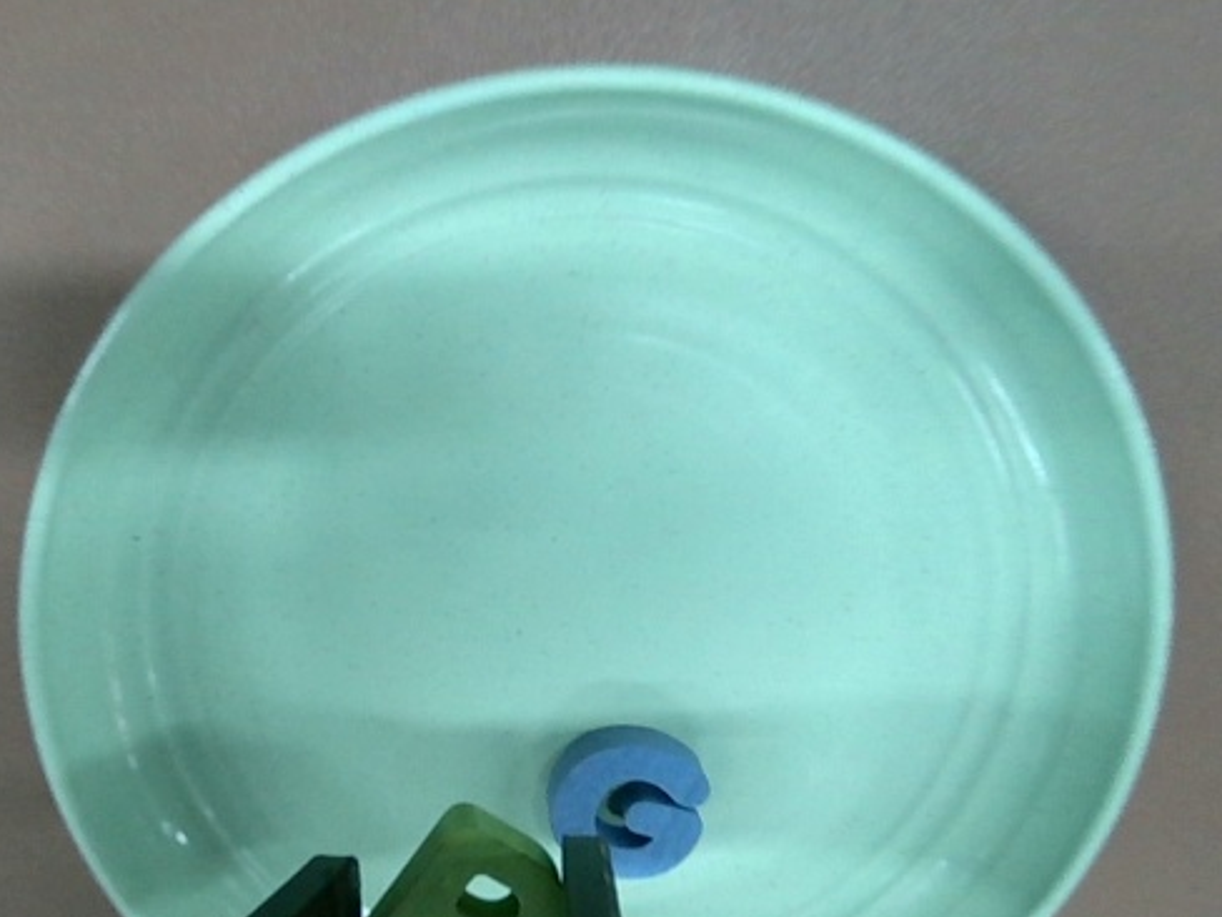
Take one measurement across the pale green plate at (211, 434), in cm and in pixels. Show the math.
True size ≈ 18.6 cm
Edge pixels: (42, 473), (1171, 584)
Apparent size = √((1171 − 42)² + (584 − 473)²) = 1134 px
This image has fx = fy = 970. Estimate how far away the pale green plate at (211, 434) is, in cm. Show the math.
Distance from the camera = focal length × true size ÷ apparent size = 970 × 18.6 ÷ 1134 = 15.9 cm
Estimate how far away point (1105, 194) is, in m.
0.166
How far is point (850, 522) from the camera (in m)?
0.180
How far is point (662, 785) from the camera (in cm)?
18.9
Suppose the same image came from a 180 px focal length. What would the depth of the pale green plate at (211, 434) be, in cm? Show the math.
Distance from the camera = focal length × true size ÷ apparent size = 180 × 18.6 ÷ 1134 = 3.0 cm
